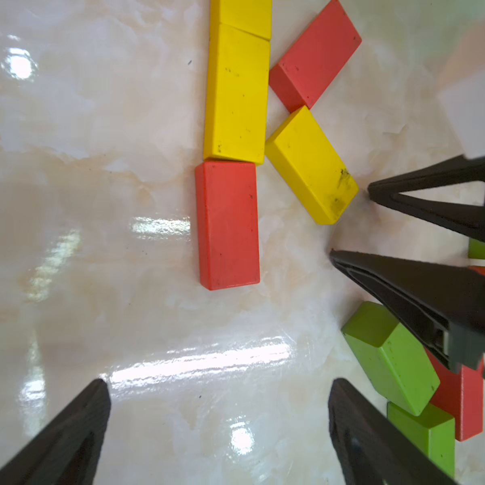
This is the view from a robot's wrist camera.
how much to nudge the hand left or right for the red oblong stem block at (228, 224)
Answer: The side offset from the fingertips to the red oblong stem block at (228, 224) works out to 3 millimetres right.
In the picture from the camera on the wrist, what's the up/down difference between the red oblong stem block at (228, 224) and the gripper's direction line?
Answer: Measured in the wrist cam image, the red oblong stem block at (228, 224)'s vertical distance from the end effector's aim line is 32 millimetres up.
For alignment with the slanted red oblong block at (315, 52), how should the TCP move across and up or down in its own frame?
Answer: For a straight-on approach to the slanted red oblong block at (315, 52), shift the end effector 53 millimetres right and 106 millimetres up.
Advance the TCP 30 millimetres along its approach direction: would it remain short of the red oblong stem block at (228, 224)?
Answer: Yes.
Going 78 millimetres along the direction the fingers point: short of the slanted red oblong block at (315, 52) still?
Answer: Yes.
